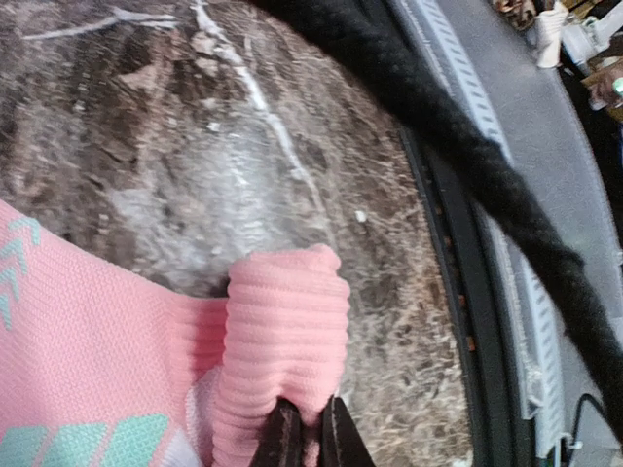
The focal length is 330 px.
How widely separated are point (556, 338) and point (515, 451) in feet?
0.316

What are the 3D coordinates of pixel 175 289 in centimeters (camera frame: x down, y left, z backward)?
(1.8, 4.1, -10.1)

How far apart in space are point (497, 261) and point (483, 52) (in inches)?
8.57

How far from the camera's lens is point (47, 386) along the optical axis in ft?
0.222

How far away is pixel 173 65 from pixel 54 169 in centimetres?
6.3

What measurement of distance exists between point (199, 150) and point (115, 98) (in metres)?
0.040

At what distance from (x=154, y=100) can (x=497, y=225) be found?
7.92 inches

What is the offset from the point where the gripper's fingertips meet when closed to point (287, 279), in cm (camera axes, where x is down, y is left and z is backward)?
(-4.2, 0.7, 0.7)

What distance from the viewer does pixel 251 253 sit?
0.301 feet

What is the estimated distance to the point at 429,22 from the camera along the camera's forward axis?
22.3 centimetres

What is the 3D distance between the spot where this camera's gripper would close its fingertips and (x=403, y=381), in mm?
58

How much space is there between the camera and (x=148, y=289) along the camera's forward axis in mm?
93

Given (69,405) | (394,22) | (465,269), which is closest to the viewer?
(69,405)

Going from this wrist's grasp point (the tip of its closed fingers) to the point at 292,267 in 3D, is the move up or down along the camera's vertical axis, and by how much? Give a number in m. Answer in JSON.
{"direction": "up", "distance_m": 0.045}

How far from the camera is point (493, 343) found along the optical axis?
167mm

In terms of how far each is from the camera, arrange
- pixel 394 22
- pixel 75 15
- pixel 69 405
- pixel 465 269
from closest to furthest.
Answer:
pixel 69 405
pixel 75 15
pixel 465 269
pixel 394 22

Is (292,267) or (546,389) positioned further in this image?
(546,389)

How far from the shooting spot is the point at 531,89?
0.309 meters

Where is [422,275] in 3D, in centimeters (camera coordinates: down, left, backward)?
(1.9, -5.7, -15.1)

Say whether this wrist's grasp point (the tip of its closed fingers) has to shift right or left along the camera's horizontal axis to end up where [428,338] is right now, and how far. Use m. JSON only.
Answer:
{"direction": "right", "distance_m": 0.056}

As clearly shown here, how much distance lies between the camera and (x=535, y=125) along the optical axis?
0.275m

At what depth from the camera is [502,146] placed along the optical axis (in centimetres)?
22.0

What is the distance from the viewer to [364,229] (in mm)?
141

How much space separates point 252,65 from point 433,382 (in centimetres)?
16.9

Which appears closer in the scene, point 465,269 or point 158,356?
point 158,356

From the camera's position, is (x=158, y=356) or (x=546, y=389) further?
(x=546, y=389)

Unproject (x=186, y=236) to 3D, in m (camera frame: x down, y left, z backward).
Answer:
(0.001, 0.039, -0.107)
